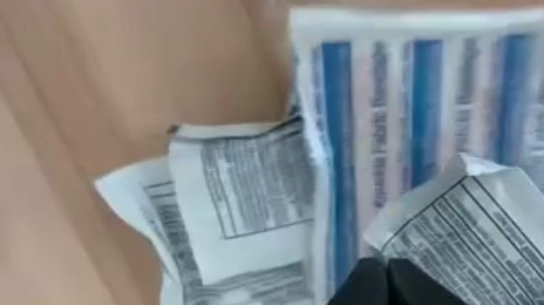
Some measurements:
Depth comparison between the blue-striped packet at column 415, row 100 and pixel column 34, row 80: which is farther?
Pixel column 34, row 80, by depth.
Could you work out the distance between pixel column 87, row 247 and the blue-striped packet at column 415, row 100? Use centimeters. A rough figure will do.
roughly 9 centimeters
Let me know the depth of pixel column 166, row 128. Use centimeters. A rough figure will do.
Around 14 centimeters.
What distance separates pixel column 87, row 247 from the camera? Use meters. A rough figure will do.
Maybe 0.15 meters.
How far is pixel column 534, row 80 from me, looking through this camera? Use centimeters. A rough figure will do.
Somewhere near 11 centimeters.
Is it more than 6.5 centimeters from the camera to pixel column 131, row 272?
Yes
